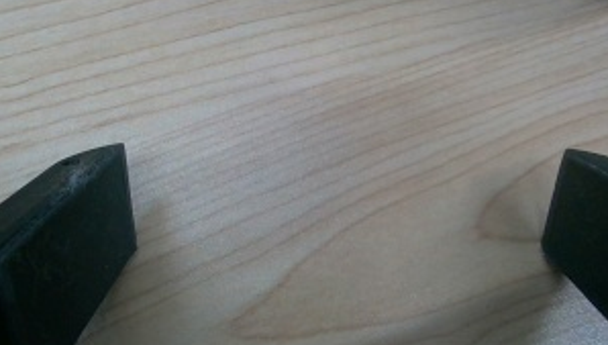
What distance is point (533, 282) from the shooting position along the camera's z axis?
96 mm

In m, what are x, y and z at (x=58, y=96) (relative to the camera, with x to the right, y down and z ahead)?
(-0.063, -0.019, 0.112)

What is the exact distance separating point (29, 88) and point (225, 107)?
2.04 inches

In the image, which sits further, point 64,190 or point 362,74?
point 362,74

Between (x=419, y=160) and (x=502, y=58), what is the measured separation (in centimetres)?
4.0

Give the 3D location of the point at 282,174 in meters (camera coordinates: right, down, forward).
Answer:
(-0.005, 0.000, 0.105)

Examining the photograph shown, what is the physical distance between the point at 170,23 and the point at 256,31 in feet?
0.080

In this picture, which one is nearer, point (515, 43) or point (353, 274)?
point (353, 274)

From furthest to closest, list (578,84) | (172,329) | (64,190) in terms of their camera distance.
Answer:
(578,84) → (172,329) → (64,190)

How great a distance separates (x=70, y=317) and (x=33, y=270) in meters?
0.013

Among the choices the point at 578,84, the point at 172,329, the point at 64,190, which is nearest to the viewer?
the point at 64,190

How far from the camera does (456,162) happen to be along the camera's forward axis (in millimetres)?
107

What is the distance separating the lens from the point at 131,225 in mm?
92

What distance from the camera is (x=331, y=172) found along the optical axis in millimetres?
105

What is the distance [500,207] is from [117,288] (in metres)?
0.087

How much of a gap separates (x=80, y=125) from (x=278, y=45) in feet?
0.180

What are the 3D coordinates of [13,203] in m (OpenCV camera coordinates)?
(-0.045, 0.005, 0.068)

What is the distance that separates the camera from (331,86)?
0.375 feet

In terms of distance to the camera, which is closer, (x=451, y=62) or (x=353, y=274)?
(x=353, y=274)

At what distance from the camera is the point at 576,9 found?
12.6 cm

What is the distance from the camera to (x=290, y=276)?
0.096m

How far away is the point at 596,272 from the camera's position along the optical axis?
7.3cm

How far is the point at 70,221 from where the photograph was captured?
0.070m
